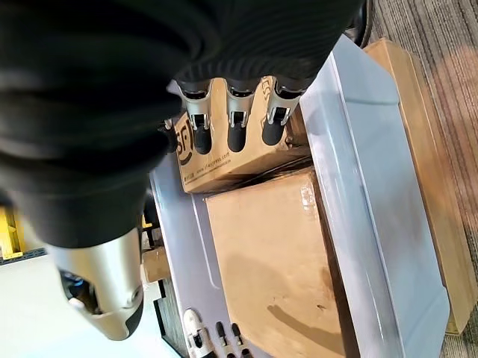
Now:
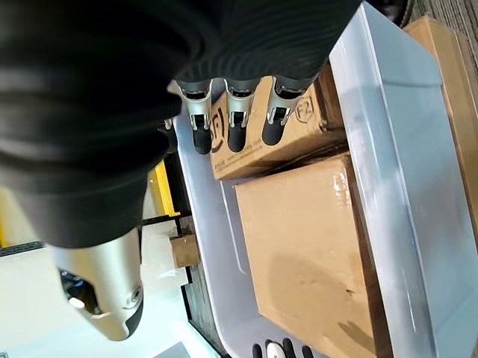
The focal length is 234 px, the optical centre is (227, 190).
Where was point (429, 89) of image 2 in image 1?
[387, 106]
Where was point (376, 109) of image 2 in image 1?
[338, 128]
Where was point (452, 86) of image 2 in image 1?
[409, 103]
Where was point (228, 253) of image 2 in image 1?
[200, 268]
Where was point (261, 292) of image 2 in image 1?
[234, 308]
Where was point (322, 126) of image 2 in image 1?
[288, 142]
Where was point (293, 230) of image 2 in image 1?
[264, 243]
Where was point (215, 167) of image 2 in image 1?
[184, 179]
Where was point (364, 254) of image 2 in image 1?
[332, 268]
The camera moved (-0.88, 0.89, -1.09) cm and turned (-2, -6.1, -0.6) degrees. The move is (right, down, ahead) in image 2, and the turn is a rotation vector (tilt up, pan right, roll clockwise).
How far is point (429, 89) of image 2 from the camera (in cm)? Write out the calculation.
In image 1: (387, 106)
Lens distortion: small
With the camera's turn undone = (387, 106) rotated by (2, 6.1, 0.6) degrees = (430, 91)
Parallax in y = 91 - 89 = 2 px, too small to triangulate
Depth by eye ≈ 30.2 cm
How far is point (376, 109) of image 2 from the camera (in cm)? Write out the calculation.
In image 1: (338, 128)
Lens distortion: small
With the camera's turn undone = (338, 128) rotated by (2, 6.1, 0.6) degrees = (372, 117)
Parallax in y = 117 - 109 = 8 px, too small to triangulate
Depth by eye ≈ 16.7 cm
